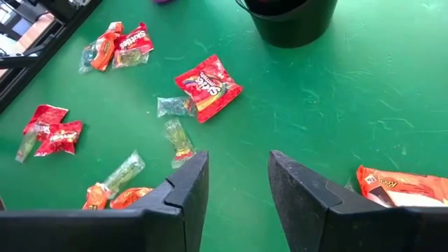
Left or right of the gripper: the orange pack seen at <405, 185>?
right
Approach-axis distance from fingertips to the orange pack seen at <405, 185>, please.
~9.3 centimetres
